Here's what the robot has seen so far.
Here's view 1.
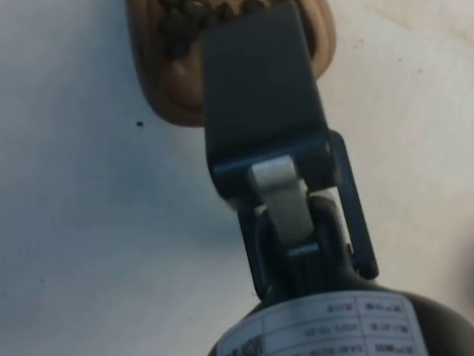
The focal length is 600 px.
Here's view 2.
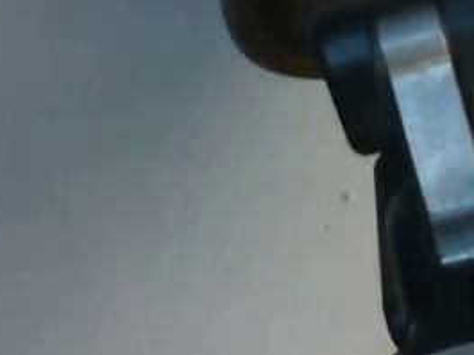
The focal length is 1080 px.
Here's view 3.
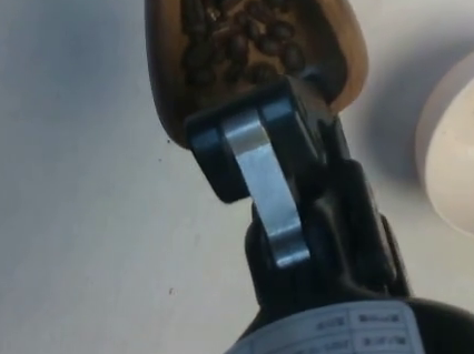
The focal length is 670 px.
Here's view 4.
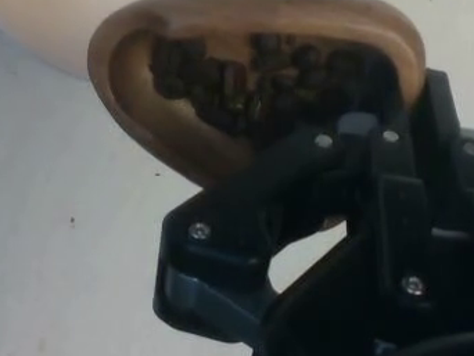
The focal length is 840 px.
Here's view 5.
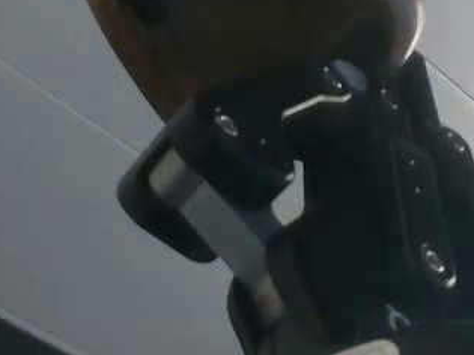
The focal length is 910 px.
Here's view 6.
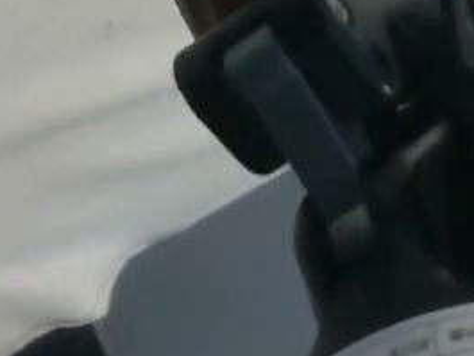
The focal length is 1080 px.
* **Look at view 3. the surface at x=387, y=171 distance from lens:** 42.5 cm
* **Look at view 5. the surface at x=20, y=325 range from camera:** 153.2 cm
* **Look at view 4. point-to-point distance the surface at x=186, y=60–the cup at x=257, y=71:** 1.7 cm
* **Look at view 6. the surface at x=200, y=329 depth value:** 139.6 cm
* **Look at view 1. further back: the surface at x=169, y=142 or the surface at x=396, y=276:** the surface at x=396, y=276
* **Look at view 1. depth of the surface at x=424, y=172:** 30.2 cm
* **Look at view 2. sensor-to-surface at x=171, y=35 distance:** 32.5 cm
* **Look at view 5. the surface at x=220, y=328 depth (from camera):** 155.0 cm
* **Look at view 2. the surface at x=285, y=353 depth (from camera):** 39.4 cm
